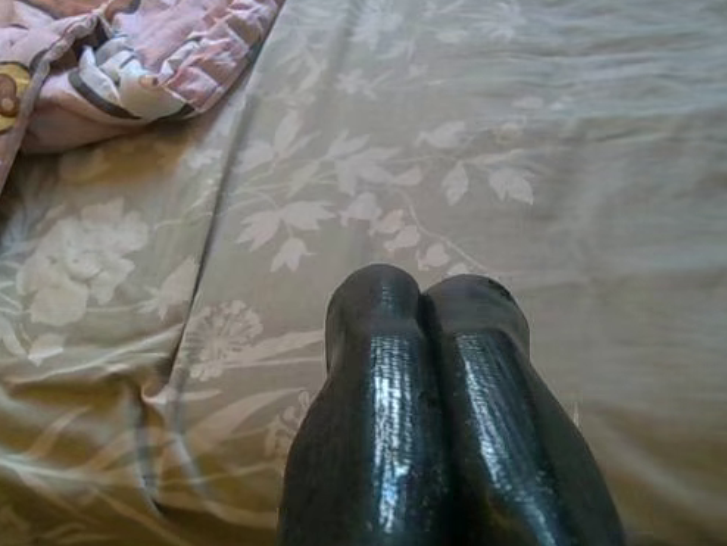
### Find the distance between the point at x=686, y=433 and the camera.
about 33.5 cm

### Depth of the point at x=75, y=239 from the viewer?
about 49.4 cm

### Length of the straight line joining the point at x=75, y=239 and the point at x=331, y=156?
about 22.3 cm

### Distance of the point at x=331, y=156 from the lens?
about 50.1 cm

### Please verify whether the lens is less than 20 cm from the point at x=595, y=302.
no

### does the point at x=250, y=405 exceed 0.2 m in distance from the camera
yes

